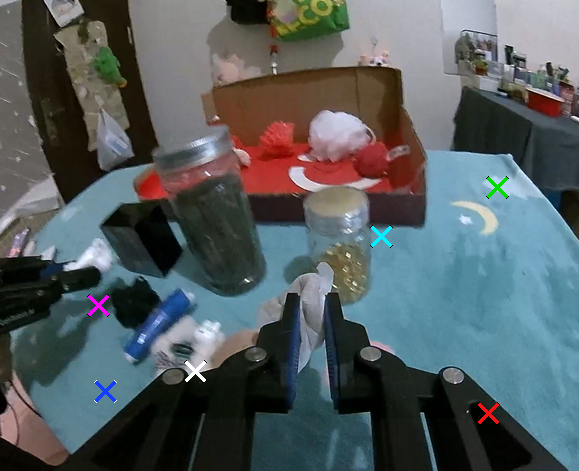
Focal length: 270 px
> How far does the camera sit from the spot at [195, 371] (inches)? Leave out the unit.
5.9
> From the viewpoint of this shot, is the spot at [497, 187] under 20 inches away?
yes
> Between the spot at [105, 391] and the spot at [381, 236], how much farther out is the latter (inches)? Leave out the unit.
3.8
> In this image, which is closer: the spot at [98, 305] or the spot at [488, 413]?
spot at [488, 413]
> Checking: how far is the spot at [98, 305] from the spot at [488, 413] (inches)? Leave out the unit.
12.4
